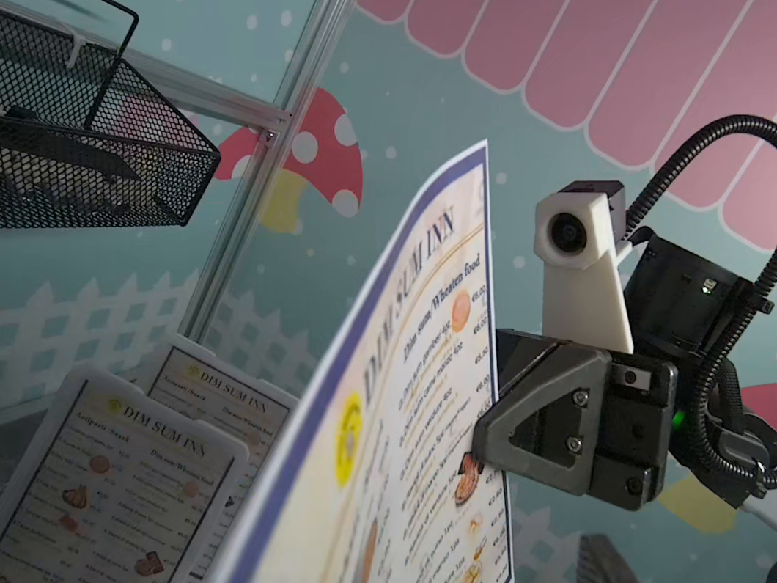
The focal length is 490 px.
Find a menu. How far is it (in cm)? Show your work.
Pixel: (97, 529)
Opposite edges: (11, 479), (187, 575)
Apparent size = √((187 - 11)² + (575 - 479)²) = 200 px
Actual size ≈ 16.8 cm
Depth = focal length × actual size / apparent size = 490 × 16.8 / 200 = 41.2 cm
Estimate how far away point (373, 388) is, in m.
0.101
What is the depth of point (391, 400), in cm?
11.6
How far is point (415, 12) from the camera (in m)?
0.743
